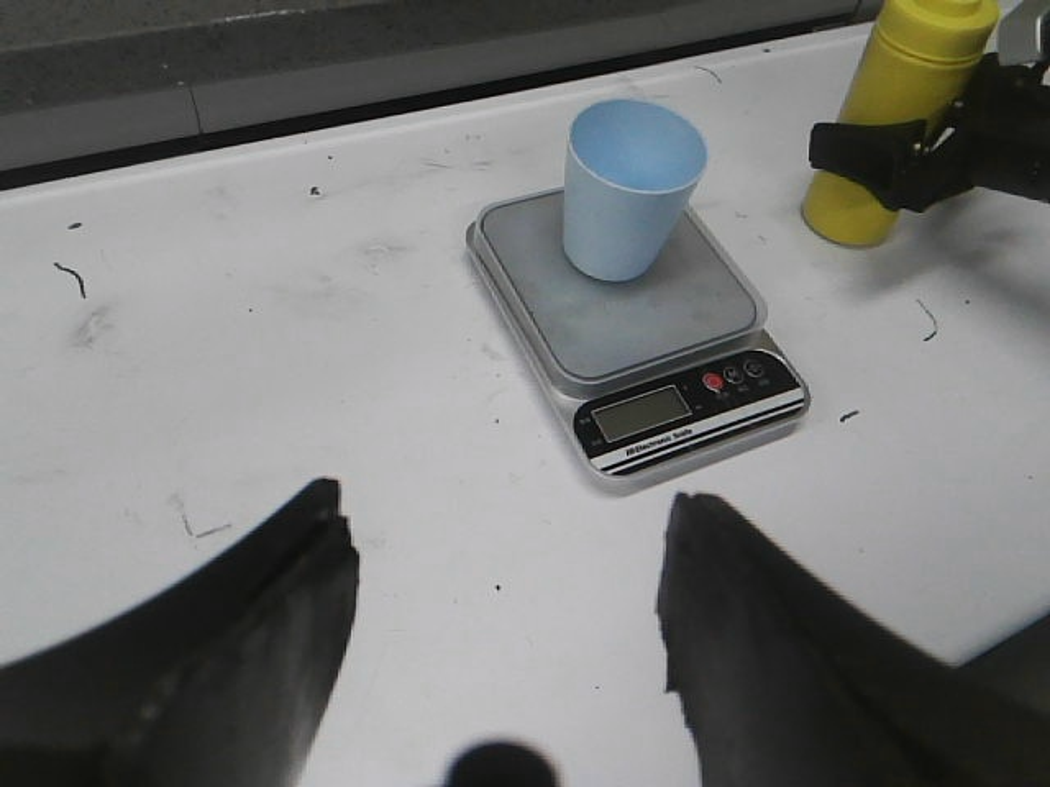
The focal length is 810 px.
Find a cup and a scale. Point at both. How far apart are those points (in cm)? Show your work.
Cup: at (635, 156), depth ~ 45.7 cm
Scale: at (665, 377), depth ~ 46.1 cm
Offset in the image plane ~ 12.6 cm
Depth offset = 46.1 - 45.7 = 0.4 cm
Total distance = sqrt(offset in the image plane**2 + depth offset**2) = sqrt(12.6**2 + 0.4**2) = 12.6 cm
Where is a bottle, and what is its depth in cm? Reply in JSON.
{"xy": [924, 50], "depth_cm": 44.5}
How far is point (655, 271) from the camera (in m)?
0.489
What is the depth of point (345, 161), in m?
0.566
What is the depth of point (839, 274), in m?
0.559
